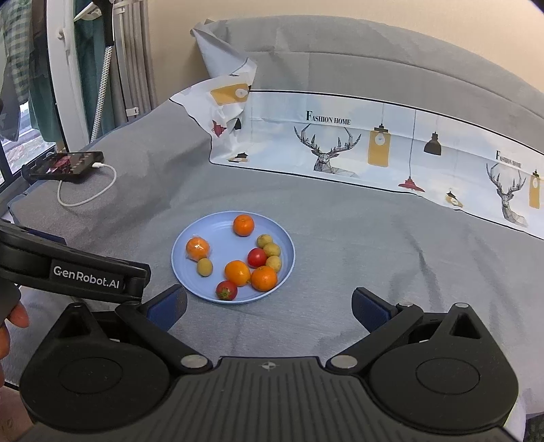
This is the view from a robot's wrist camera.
If you trim the photo inward from its right edge, which gets cut off first, the phone near (72, 168) or the yellow-green round fruit near (204, 267)? The yellow-green round fruit.
Approaching the tomato near (227, 290) to sweep it apart from the phone near (72, 168): come at it from the right or left, in camera terms? Left.
Plotting raw top-origin pixel (x, y) centers on a standard y-up chart, which point sits nearer the chart's bottom, the phone near (72, 168) or the tomato near (227, 290)? The phone.
